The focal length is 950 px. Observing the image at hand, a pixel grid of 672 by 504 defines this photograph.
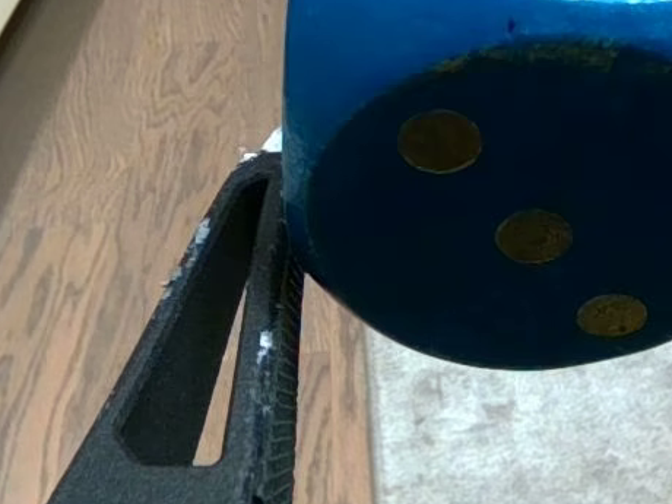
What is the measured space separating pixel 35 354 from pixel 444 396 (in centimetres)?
42.4

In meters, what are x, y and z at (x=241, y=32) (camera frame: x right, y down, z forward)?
(-0.140, -0.329, 1.438)

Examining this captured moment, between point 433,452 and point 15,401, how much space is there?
1.362 feet

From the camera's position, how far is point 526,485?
839 millimetres

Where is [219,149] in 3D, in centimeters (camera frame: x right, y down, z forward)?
(-14.6, -13.1, 123.3)

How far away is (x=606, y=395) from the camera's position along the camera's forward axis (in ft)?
2.945

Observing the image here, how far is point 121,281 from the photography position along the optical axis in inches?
42.44

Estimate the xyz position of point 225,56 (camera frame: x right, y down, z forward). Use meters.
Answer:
(-0.159, -0.285, 1.399)

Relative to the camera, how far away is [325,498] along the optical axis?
0.858 metres

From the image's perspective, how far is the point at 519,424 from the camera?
88.5 centimetres

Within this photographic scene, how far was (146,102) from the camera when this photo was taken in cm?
132.5

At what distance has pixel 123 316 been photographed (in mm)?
1040

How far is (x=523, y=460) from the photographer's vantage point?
85.6 centimetres

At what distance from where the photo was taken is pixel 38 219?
1.164 metres
